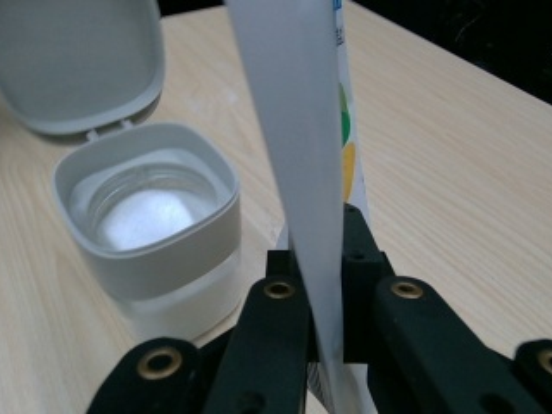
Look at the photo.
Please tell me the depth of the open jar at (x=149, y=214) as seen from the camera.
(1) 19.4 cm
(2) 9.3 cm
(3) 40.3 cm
1
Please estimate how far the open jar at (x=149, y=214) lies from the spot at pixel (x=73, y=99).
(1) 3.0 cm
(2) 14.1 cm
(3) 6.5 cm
3
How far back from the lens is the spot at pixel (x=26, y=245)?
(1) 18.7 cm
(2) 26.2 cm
2
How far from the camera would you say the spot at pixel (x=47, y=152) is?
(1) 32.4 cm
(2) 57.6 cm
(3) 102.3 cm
1
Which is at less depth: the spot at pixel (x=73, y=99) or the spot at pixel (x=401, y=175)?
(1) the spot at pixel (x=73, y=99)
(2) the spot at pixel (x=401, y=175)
1
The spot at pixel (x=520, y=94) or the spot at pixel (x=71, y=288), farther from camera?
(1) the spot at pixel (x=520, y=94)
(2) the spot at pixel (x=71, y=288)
1
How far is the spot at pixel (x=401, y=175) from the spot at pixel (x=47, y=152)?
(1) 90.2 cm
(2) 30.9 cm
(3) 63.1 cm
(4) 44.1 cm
2
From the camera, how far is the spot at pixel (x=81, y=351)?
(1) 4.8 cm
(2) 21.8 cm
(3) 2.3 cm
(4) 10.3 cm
2
